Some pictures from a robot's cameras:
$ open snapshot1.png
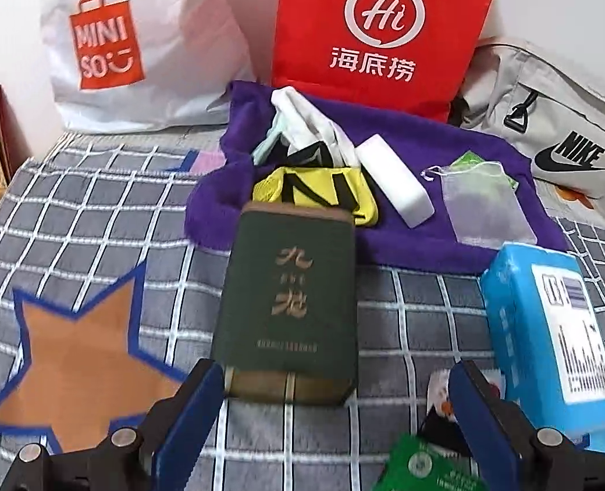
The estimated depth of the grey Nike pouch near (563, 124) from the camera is 36.4 centimetres.
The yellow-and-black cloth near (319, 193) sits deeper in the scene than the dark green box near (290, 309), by 12.2 centimetres.
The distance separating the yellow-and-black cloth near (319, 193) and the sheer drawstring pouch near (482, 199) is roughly 17.0 centimetres.
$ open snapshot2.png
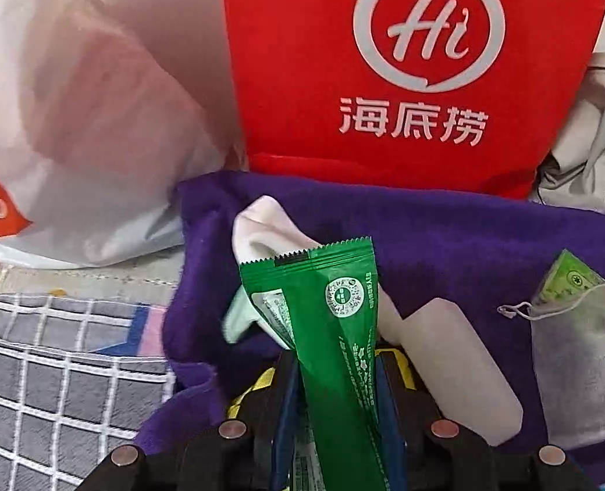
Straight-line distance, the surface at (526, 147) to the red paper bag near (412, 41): 11.7 centimetres.
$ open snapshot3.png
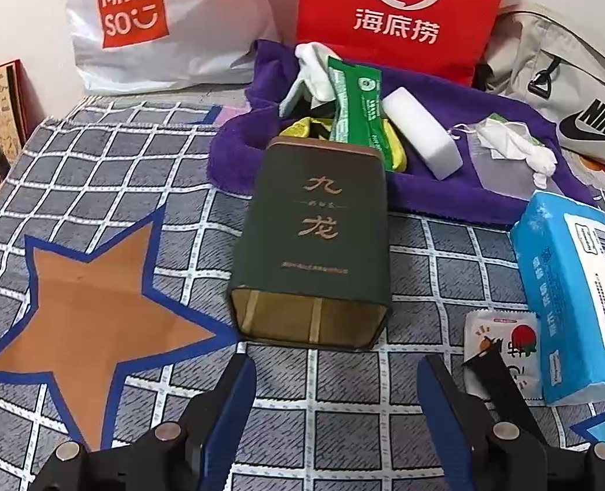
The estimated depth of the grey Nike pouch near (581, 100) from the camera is 33.8 centimetres.
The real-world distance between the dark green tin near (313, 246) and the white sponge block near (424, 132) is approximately 16.7 centimetres.
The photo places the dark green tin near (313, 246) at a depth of 17.5 centimetres.
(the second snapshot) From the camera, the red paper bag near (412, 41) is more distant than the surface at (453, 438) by 10.0 centimetres.
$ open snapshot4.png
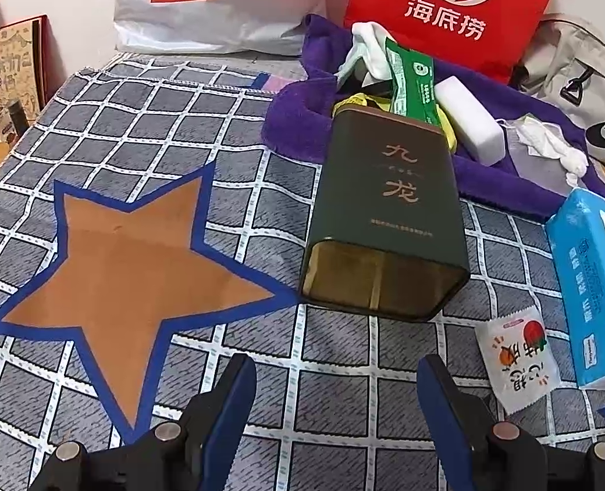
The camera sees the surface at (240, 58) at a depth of 36.2 centimetres.
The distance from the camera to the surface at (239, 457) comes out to 14.7 centimetres.
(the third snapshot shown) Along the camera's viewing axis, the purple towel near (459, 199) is 25.7 centimetres out.
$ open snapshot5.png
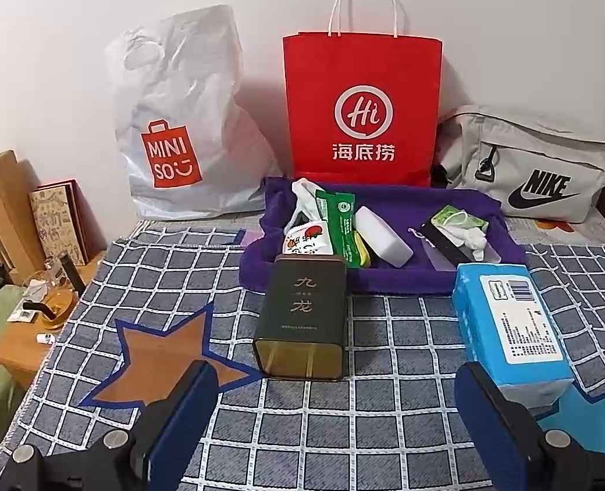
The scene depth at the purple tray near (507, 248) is 42.4 centimetres.
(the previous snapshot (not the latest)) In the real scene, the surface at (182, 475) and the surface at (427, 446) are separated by 14.4 centimetres, point to point.
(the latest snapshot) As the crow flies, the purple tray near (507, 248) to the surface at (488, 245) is 2.7 centimetres.
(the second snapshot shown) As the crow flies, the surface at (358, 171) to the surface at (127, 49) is 17.6 centimetres.
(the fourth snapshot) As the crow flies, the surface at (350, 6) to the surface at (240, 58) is 14.5 centimetres.
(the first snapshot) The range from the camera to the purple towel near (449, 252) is 27.2 centimetres.
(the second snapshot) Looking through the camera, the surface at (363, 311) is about 12.7 centimetres away.
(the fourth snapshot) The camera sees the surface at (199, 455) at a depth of 6.8 centimetres.
